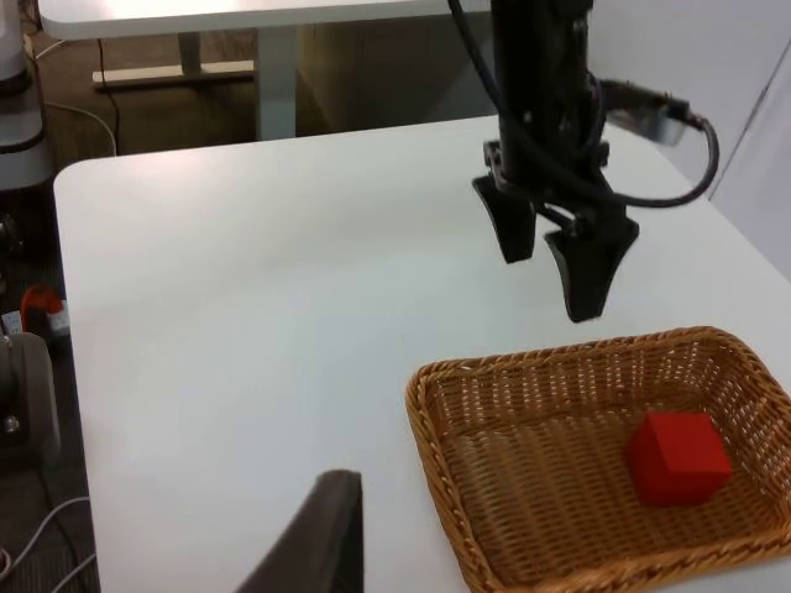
Query: which direction does the basket at (523, 433) need to be dragged to reach the red cube at (676, 457), right or left?
A: left
B: right
Result: B
Query: width of the red cube at (676, 457) more than 0.03 meters?
A: No
B: Yes
Result: B
